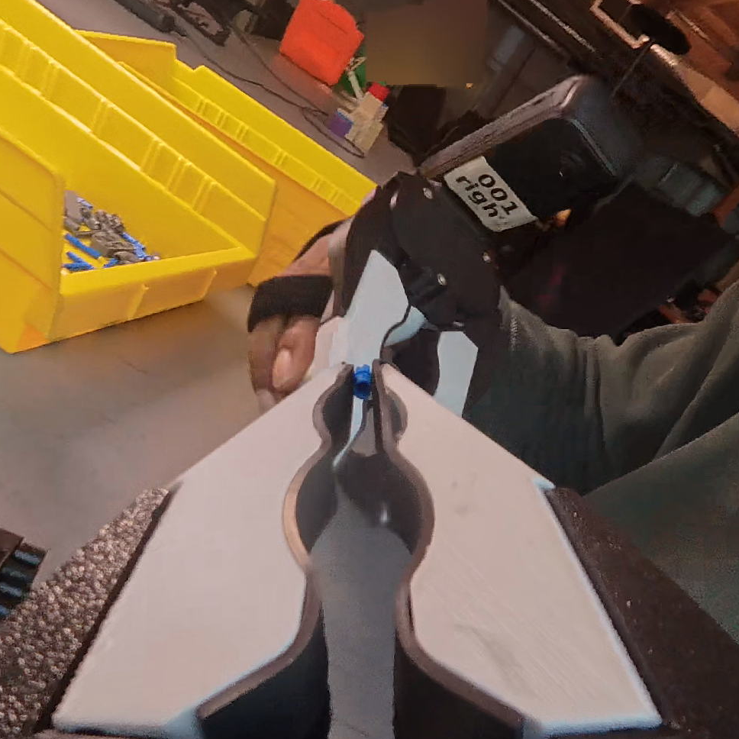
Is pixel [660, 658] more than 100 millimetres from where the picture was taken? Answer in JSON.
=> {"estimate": false}
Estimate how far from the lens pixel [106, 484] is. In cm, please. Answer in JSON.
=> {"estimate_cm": 27.6}
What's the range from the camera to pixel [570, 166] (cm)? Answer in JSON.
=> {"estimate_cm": 25.1}
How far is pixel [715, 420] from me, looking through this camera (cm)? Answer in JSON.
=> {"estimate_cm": 36.1}
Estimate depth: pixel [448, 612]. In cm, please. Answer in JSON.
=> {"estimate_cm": 7.4}
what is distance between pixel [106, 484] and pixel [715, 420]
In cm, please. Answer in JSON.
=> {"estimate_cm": 33.7}
